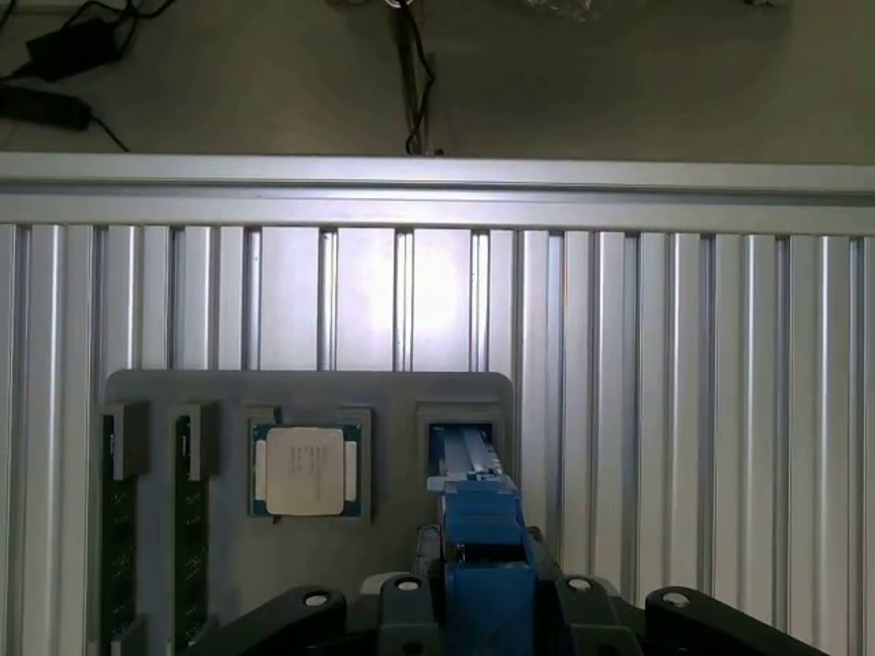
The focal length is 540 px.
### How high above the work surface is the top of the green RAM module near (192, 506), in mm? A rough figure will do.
~33 millimeters

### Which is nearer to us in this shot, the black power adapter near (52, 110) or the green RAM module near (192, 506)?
the green RAM module

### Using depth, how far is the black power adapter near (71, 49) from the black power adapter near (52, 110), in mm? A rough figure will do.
~131 millimeters

